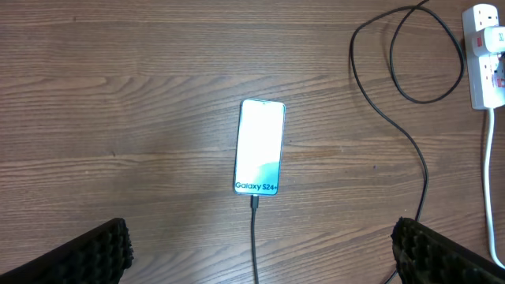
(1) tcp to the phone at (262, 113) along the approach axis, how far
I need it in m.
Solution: 0.342
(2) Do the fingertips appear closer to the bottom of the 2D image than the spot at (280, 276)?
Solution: no
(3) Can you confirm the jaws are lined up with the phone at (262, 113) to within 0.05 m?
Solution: no
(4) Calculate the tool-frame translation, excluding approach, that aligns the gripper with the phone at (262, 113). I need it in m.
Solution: right by 0.015, down by 0.075
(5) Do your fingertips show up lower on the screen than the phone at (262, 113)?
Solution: yes
